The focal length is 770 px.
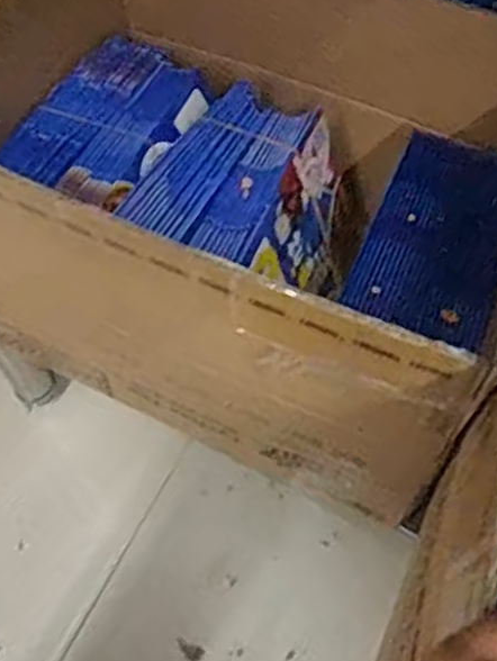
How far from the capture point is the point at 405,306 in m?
0.464

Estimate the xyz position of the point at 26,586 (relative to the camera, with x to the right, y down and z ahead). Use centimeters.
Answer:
(-19.6, 22.0, 73.5)

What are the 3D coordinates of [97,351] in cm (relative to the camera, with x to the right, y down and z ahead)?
(-10.5, 1.3, 54.6)

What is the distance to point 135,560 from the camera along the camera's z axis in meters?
0.740

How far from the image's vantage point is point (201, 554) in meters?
0.739

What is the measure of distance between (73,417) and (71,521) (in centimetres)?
9.5

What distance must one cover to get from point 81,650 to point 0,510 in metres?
0.145

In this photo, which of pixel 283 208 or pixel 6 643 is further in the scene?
pixel 6 643

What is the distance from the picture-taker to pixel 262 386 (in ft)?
1.479

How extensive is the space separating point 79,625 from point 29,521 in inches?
4.01

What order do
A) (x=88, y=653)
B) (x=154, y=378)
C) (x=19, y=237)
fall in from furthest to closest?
(x=88, y=653)
(x=154, y=378)
(x=19, y=237)

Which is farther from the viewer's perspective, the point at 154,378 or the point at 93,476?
the point at 93,476

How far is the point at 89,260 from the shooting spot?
1.406 ft

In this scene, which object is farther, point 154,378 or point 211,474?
point 211,474

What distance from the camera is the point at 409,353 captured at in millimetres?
359

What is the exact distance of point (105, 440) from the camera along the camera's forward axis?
779 millimetres

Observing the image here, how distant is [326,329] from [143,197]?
193mm

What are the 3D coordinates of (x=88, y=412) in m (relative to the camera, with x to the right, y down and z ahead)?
(-0.159, 0.077, 0.791)

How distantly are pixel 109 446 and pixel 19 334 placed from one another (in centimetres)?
22.1

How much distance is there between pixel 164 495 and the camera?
0.758 m

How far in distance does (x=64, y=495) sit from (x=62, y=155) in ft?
1.222

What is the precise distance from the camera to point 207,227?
0.490m

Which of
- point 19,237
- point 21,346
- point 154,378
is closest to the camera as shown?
point 19,237
